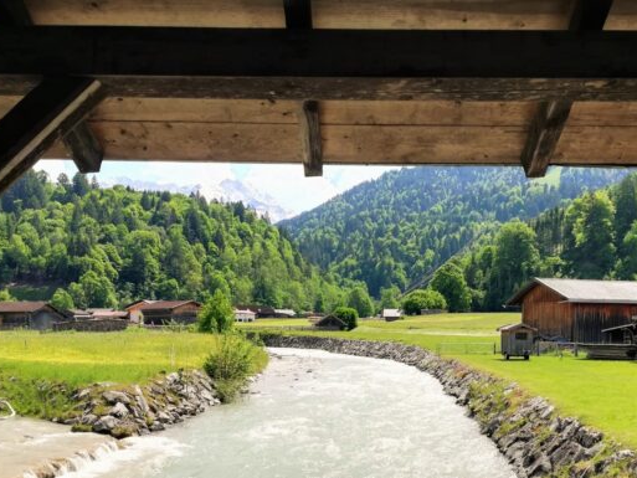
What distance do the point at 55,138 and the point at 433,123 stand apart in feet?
9.26

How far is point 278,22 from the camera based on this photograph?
4.38 m

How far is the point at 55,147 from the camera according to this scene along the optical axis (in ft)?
18.5

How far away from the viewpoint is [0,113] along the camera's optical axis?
17.7 feet

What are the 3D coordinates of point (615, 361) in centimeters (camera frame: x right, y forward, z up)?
(1968, 4079, -816)

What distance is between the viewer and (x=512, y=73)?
404 cm

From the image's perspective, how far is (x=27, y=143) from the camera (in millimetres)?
4048

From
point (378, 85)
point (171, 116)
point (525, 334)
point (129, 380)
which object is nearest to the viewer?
point (378, 85)

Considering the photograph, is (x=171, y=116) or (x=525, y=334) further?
(x=525, y=334)

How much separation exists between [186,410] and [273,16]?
26519 millimetres

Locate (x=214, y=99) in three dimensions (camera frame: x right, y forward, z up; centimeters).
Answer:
(-81, 498, 108)

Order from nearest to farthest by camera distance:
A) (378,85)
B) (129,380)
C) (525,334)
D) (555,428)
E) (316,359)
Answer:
(378,85) < (555,428) < (129,380) < (525,334) < (316,359)

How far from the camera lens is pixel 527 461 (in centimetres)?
1844

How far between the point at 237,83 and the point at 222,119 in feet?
3.36

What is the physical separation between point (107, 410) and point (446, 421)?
13.7 m

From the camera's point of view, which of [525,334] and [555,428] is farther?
[525,334]

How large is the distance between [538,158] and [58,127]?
3.67m

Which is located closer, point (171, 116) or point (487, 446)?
point (171, 116)

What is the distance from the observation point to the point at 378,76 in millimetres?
4062

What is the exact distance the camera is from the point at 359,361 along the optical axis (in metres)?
60.2

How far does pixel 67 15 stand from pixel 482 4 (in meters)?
2.82

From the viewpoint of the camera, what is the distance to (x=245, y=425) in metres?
26.3

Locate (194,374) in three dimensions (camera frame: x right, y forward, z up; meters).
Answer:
(-6.57, 34.02, -7.20)
